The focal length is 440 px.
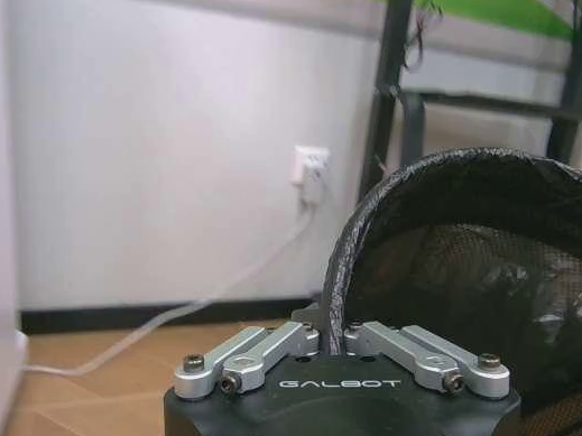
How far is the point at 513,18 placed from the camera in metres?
1.089

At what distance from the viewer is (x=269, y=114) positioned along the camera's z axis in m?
0.966

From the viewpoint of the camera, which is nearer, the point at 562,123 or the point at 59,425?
the point at 59,425

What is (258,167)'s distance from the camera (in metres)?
0.991

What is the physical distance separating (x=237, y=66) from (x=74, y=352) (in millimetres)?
667

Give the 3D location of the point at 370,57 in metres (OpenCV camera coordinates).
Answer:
(0.182, -0.367, 1.000)

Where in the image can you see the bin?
[504, 266]

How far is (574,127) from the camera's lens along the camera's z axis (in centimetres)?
104.8

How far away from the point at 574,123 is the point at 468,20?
361mm

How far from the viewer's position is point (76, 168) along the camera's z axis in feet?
2.873

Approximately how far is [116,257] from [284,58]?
0.555m

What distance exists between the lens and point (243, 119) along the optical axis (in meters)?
0.951

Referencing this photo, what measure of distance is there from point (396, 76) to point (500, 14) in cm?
42.0

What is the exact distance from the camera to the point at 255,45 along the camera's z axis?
3.002ft

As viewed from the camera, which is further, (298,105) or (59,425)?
(298,105)

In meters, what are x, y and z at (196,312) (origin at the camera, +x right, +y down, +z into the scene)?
(-0.219, 0.220, 1.037)

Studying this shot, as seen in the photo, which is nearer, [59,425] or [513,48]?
[59,425]

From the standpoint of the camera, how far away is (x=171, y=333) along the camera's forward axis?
1005 mm
